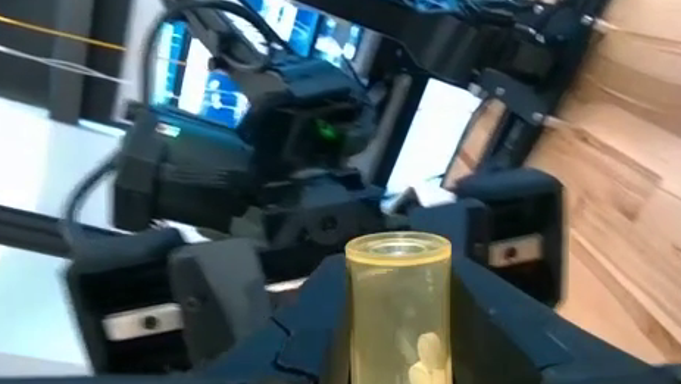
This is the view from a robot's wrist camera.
[request] Report the depth value at the yellow medicine bottle at [396, 349].
[reply] 9.6 cm
[request] which one closer to camera, pixel [515, 212] or pixel [517, 52]?
[reply] pixel [515, 212]
[request] Pixel [50, 81] is it farther from camera than pixel [659, 203]?
[reply] yes
